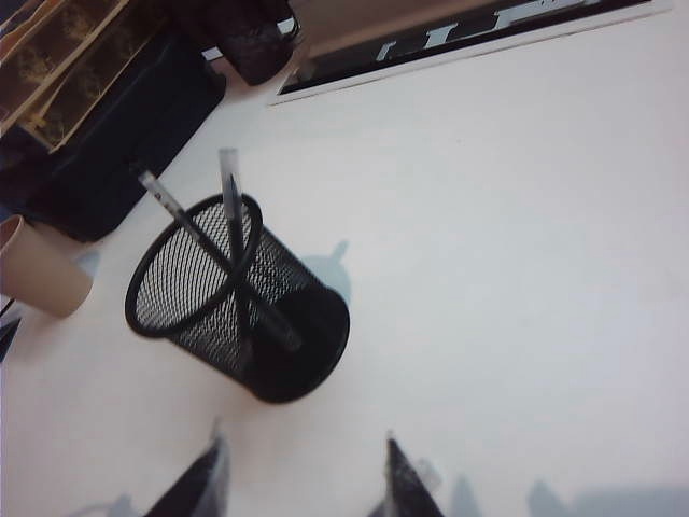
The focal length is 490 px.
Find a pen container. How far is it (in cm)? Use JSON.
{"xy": [183, 298], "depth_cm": 29.6}
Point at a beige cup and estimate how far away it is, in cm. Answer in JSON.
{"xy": [39, 277], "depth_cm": 47.6}
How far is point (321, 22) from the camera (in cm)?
56.7
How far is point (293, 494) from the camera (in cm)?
25.9
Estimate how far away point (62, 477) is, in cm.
36.4
